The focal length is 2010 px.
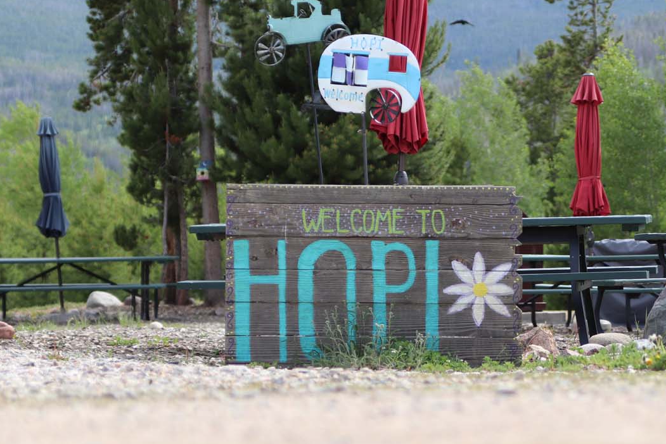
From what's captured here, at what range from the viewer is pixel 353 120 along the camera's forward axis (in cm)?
3622

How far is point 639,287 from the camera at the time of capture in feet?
64.3

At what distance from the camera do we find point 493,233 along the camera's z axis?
13066mm

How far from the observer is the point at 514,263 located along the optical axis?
1308 centimetres

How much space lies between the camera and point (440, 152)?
3998 cm

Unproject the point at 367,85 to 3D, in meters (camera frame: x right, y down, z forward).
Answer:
(0.28, -1.11, 16.32)

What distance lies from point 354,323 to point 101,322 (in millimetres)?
13992

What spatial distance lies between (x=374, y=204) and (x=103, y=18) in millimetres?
34796

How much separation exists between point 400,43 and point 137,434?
40.4 ft

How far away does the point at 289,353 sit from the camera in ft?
42.8

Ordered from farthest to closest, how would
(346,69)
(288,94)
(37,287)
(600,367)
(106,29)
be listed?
(106,29), (288,94), (37,287), (346,69), (600,367)

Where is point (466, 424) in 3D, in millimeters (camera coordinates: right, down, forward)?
(401, 607, 6045)

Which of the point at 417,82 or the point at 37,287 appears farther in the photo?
the point at 37,287

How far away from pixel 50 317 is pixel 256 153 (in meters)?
5.81

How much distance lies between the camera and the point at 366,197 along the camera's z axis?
13060 mm

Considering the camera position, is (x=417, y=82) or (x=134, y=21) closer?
(x=417, y=82)

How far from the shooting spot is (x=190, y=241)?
235 ft

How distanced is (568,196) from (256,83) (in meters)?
39.2

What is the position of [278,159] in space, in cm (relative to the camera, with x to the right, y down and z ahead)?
(-96, -109, 3541)

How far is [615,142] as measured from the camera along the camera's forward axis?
68497 millimetres

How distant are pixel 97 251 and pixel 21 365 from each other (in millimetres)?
67525

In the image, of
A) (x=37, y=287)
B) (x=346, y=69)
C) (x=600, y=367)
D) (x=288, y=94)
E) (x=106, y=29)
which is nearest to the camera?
(x=600, y=367)

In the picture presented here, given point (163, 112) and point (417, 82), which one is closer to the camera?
point (417, 82)
